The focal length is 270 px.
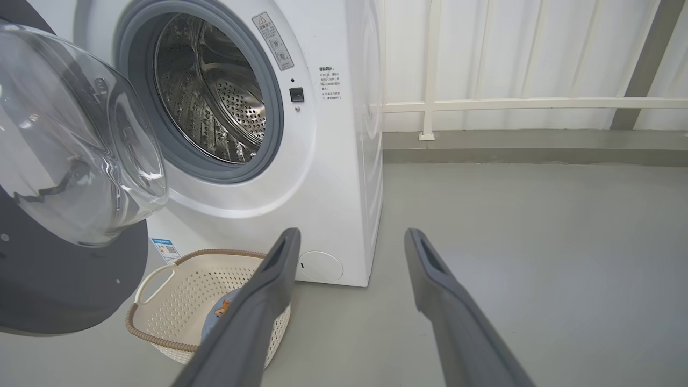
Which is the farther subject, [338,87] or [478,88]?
[478,88]

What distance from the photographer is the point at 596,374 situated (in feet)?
1.416

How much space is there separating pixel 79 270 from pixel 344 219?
0.385 metres

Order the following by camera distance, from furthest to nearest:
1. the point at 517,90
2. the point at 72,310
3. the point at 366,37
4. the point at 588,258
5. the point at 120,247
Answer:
the point at 517,90
the point at 588,258
the point at 366,37
the point at 120,247
the point at 72,310

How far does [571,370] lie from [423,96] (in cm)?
105.0

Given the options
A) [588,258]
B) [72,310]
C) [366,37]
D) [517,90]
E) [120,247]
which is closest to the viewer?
[72,310]

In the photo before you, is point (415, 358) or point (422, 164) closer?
point (415, 358)

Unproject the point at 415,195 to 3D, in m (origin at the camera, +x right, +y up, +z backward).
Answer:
(0.272, -0.007, -0.995)

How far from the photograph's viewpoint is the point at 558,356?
0.468 meters

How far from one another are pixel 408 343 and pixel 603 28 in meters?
1.323

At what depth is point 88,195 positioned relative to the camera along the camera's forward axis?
29.6 centimetres

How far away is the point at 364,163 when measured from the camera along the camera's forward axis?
1.654ft

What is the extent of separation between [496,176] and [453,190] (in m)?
0.214

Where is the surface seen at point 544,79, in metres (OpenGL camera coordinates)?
(0.834, 0.476, -1.068)

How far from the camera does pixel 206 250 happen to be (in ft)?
2.060

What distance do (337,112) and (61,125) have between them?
335 millimetres

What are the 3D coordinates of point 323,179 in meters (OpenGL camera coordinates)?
(-0.035, 0.026, -0.483)

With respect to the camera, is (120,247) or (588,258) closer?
(120,247)

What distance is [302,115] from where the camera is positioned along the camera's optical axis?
1.462 feet

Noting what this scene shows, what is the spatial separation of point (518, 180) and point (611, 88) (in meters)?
0.560

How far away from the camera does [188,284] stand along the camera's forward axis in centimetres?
61.8

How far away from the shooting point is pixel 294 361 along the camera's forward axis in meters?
0.513

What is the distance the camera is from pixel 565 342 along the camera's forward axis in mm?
488
